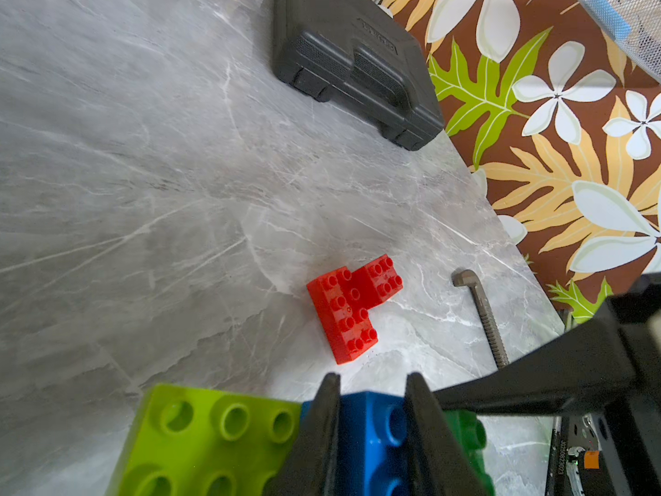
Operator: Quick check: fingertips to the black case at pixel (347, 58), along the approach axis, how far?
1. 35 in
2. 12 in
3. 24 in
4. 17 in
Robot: 2. 12 in
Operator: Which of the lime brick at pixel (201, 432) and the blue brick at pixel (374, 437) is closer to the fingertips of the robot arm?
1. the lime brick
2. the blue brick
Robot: 2. the blue brick
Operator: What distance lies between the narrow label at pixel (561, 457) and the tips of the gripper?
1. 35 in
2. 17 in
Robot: 2. 17 in
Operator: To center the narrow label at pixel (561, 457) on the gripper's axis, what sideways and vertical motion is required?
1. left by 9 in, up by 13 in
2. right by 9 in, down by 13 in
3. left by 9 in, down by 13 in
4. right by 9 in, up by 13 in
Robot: 2. right by 9 in, down by 13 in
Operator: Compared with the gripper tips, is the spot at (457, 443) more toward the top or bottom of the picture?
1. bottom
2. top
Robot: 1. bottom
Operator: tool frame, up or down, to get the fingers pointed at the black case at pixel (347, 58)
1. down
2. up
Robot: 2. up
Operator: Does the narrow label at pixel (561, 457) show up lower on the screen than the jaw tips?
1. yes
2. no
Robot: 1. yes
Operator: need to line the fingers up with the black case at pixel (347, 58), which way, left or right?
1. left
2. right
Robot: 1. left
